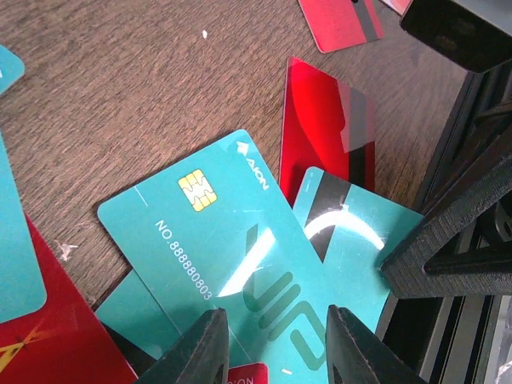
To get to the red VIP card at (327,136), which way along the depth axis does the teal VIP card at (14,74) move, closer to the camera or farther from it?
farther

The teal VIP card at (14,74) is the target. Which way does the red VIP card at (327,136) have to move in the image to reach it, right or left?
left

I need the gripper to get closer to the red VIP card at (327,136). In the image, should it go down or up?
up

